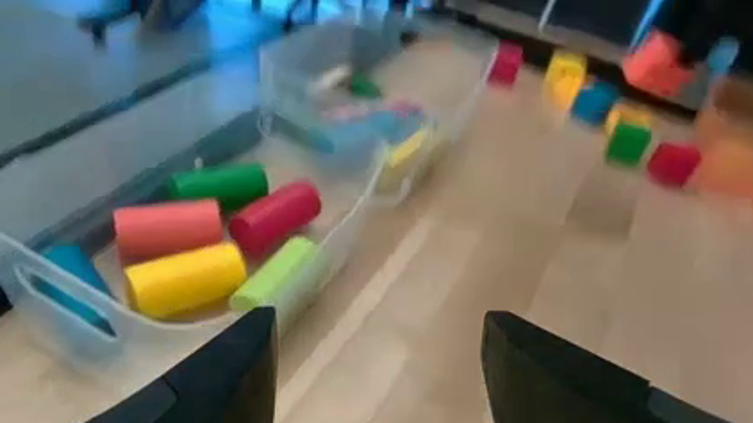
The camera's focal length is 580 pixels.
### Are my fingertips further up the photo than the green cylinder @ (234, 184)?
No.

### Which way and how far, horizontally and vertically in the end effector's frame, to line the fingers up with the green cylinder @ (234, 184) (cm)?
In the end effector's frame, pointing the fingers straight at the green cylinder @ (234, 184) calls for a shift of 6.2 centimeters to the left and 3.9 centimeters down.

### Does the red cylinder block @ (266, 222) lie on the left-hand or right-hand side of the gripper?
Left!

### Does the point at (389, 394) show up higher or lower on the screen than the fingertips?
In the picture, the point at (389, 394) appears lower than the fingertips.

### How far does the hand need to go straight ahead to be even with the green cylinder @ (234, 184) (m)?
Estimated 0.266 meters.

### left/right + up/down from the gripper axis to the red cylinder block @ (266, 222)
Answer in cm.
Move the gripper 3.9 centimeters to the left and 5.5 centimeters down.

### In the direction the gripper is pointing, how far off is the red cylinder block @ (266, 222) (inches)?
Around 9.3 inches to go.

